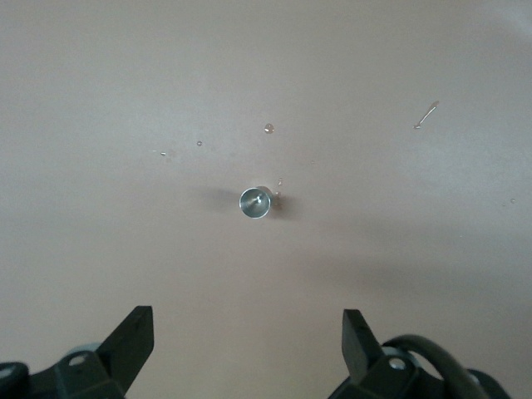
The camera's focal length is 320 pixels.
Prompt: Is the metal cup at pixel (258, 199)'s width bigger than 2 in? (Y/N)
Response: Y

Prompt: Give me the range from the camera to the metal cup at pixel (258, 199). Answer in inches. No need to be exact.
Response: The camera is 24 in from the metal cup at pixel (258, 199).

